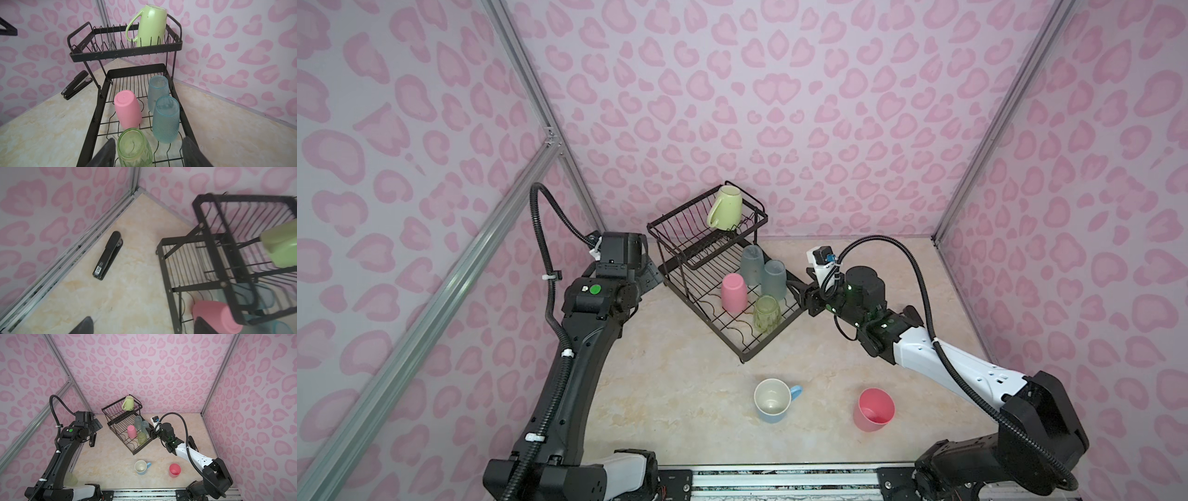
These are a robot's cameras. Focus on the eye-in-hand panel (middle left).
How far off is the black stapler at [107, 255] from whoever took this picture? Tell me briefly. Around 354 mm.
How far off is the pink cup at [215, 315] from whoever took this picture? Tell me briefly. Around 289 mm.
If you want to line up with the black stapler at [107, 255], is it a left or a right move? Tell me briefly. Left, no doubt.
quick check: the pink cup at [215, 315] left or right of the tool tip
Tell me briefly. Right, as far as I can tell.
